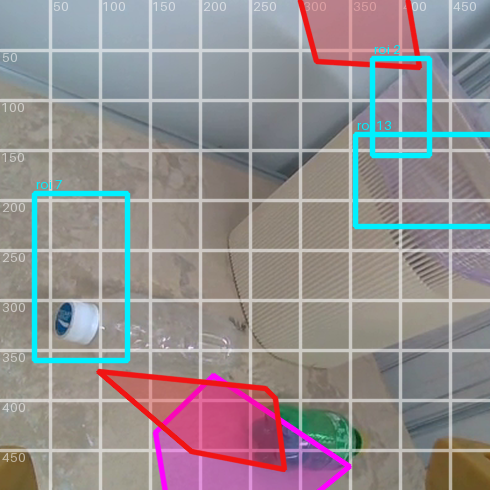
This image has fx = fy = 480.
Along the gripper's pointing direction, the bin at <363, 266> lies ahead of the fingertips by 35 centimeters.
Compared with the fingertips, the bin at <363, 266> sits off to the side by 13 centimeters to the right.
